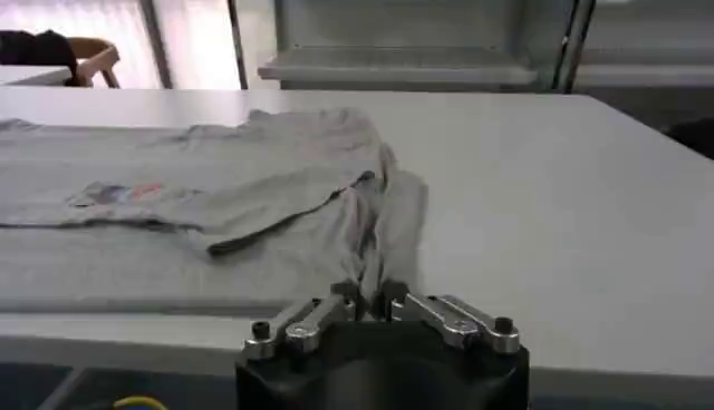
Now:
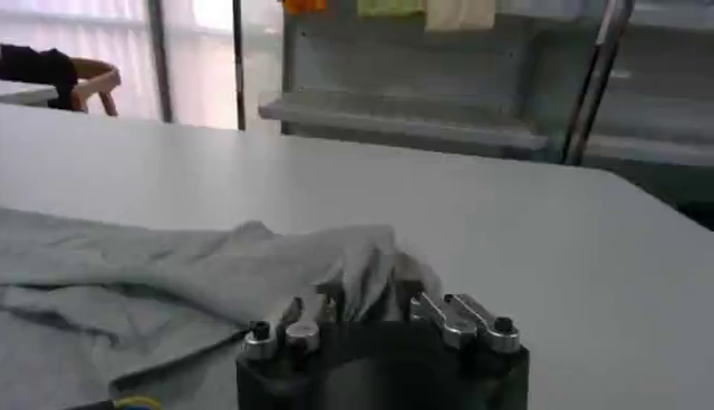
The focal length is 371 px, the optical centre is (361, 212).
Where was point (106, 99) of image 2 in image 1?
[108, 74]
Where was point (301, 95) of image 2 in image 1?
[297, 53]
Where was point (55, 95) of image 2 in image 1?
[69, 75]
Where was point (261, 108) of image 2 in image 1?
[260, 69]
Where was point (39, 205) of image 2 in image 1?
[104, 160]
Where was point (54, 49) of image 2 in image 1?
[49, 31]
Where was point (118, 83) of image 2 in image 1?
[118, 58]
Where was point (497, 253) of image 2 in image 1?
[477, 164]
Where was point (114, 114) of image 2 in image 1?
[117, 86]
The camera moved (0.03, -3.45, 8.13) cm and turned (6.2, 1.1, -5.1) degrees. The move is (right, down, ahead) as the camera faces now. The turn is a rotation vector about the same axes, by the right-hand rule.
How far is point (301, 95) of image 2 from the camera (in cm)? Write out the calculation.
Match in image 1: (297, 53)
Lens distortion: small
Without the rotation = (297, 53) rotated by (-6.2, -1.1, 5.1) degrees = (304, 93)
Shift in x = 304 - 301 = 3 px, too small to triangulate
Depth ~ 135.5 cm
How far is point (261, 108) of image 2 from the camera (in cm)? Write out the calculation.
Match in image 1: (260, 69)
Lens distortion: small
Without the rotation = (260, 69) rotated by (-6.2, -1.1, 5.1) degrees = (267, 104)
Shift in x = 267 - 261 = 6 px, too small to triangulate
Depth ~ 116.1 cm
